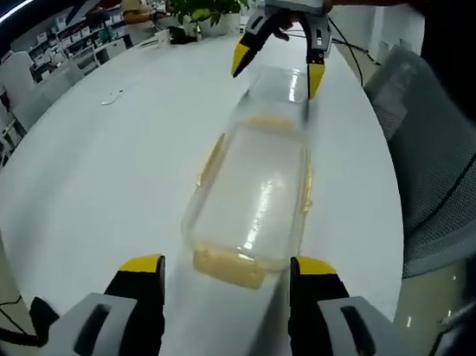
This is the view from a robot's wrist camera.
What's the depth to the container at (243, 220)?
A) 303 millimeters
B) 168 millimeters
B

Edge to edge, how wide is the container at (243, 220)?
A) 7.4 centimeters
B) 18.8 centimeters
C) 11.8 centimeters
C

